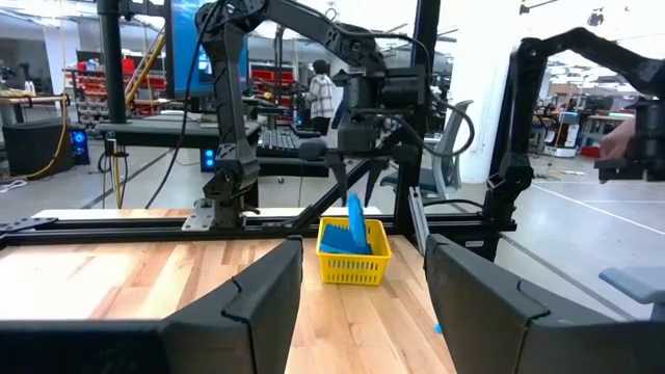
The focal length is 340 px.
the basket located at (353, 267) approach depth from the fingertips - 0.34m
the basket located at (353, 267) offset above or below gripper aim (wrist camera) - 0.22m down
